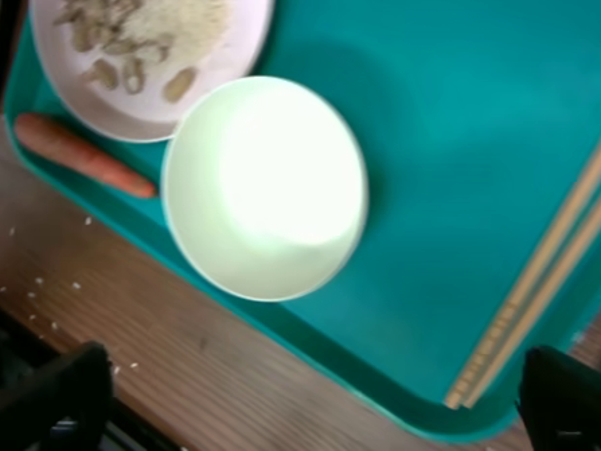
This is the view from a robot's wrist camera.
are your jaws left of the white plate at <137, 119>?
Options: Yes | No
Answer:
No
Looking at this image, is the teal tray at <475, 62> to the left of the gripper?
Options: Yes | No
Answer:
No
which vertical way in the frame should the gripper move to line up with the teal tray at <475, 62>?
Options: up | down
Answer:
up
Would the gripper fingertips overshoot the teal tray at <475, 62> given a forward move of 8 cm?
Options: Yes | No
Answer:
No
